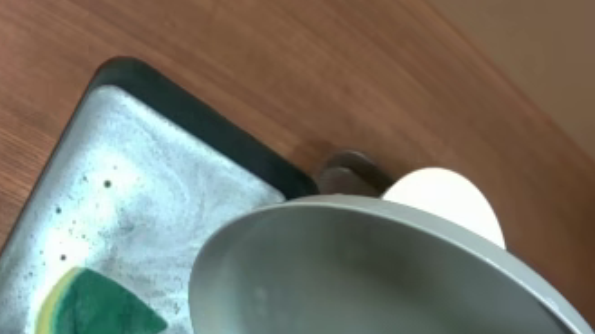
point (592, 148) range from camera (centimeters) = 77
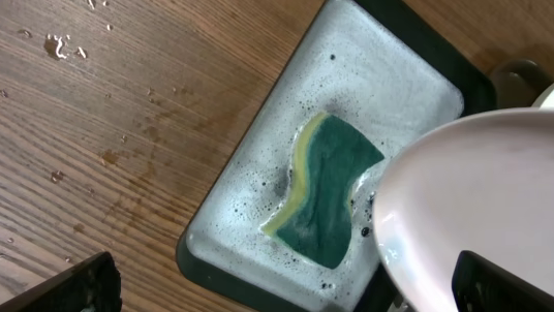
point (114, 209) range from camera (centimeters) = 26
